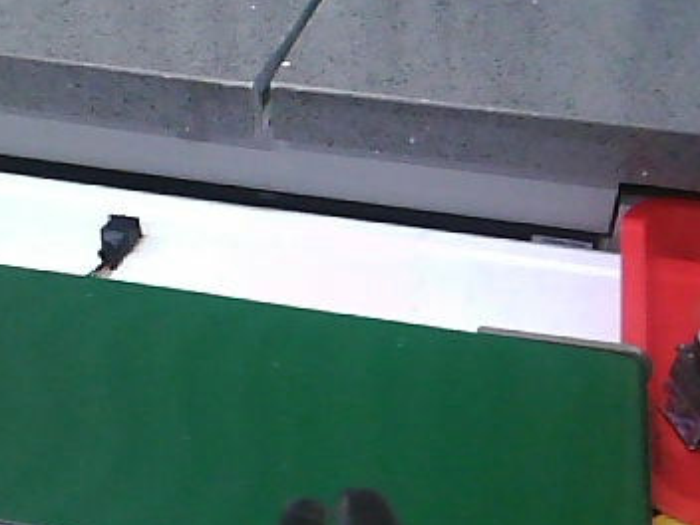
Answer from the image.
depth of the surface at (215, 0)	27.2 inches
viewer distance to the surface at (233, 150)	25.4 inches
the surface at (559, 382) depth value	17.0 inches
camera range to the surface at (428, 227)	25.6 inches
line length the surface at (130, 94) to the surface at (428, 227)	8.3 inches
farther item, the surface at (158, 436) vs the surface at (130, 94)	the surface at (130, 94)
distance camera to the surface at (549, 126)	22.6 inches
the surface at (233, 150) ↔ the surface at (158, 436) distance	11.1 inches
